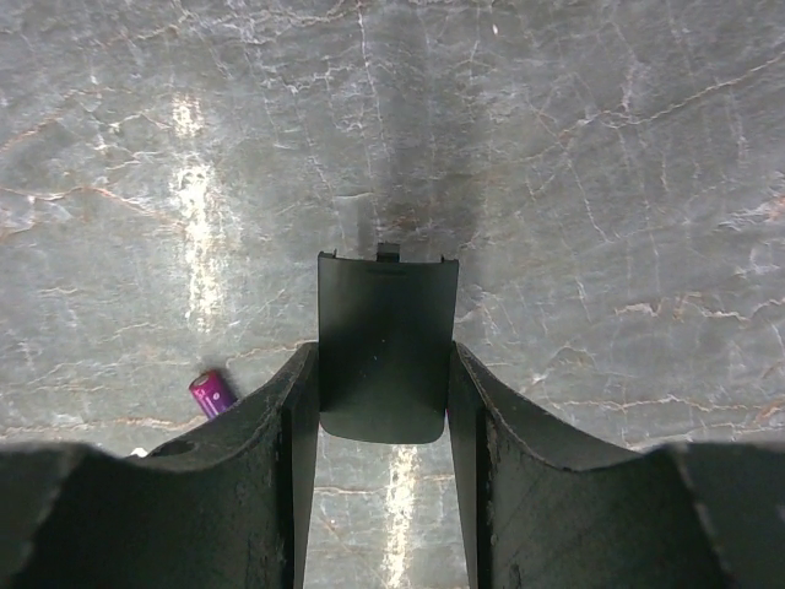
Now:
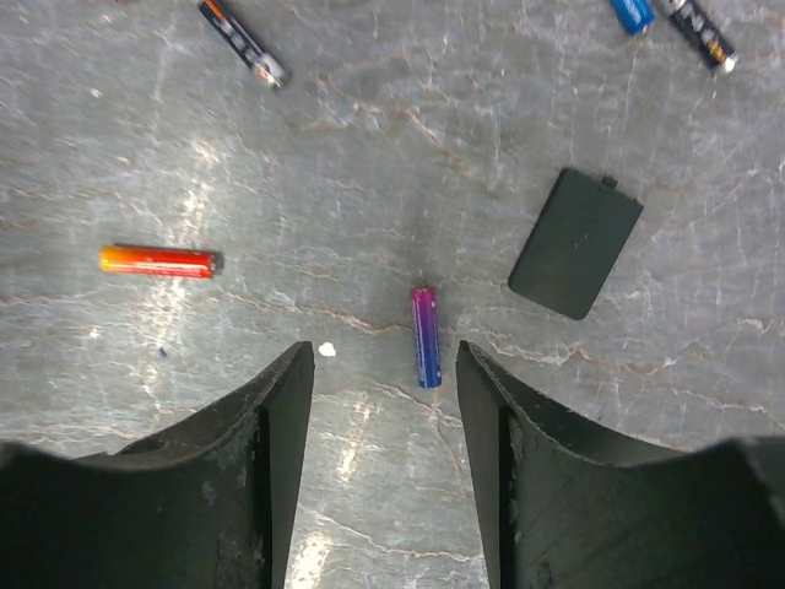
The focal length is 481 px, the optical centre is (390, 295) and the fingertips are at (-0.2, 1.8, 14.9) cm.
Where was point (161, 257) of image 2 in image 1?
out of view
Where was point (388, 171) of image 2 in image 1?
[107, 261]
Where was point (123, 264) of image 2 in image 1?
out of view
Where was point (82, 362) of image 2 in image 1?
out of view
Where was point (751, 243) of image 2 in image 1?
[607, 216]
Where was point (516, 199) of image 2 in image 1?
[274, 248]
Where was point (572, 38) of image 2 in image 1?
[259, 17]
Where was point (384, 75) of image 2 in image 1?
[43, 150]
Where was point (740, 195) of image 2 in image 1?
[577, 160]
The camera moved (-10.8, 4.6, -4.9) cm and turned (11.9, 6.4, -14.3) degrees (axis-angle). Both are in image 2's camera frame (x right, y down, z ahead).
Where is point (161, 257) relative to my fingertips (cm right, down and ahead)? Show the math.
Match in image 1: out of view, so can't triangulate
Depth ≈ 18.9 cm
Right of the camera = (x - centre x) · depth / focal length = (161 - 390) · 18.9 / 481 = -9.0 cm
Down from the camera = (y - centre y) · depth / focal length = (257 - 295) · 18.9 / 481 = -1.5 cm
Offset = (right, down, depth) - fingertips = (-9.0, -1.5, 18.9) - (-0.2, 1.8, 14.9) = (-8.8, -3.3, 4.0) cm
Between the fingers? no
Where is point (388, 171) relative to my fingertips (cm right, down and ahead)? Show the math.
Match in image 1: (107, 261)
Lens distortion: small
Without the rotation = (107, 261) rotated by (-11.9, -6.4, 14.3) degrees = (39, 281)
Disparity in x = 39 - 388 = -349 px
Pixels from centre = 39 - 390 = -351 px
Depth = (focal length · move right - pixels from centre · move ahead) / disparity = (481 · (-10.8) - (-351) · (-4.9)) / (-349) = (-5194.8 - 1719.9) / (-349) = -6914.7 / (-349) = 19.8 cm
Right of the camera = (x - centre x) · depth / focal length = (388 - 390) · 19.8 / 481 = -0.1 cm
Down from the camera = (y - centre y) · depth / focal length = (171 - 295) · 19.8 / 481 = -5.1 cm
Offset = (right, down, depth) - fingertips = (-0.1, -5.1, 19.8) - (-0.2, 1.8, 14.9) = (0.1, -6.9, 4.9) cm
Between the fingers? no
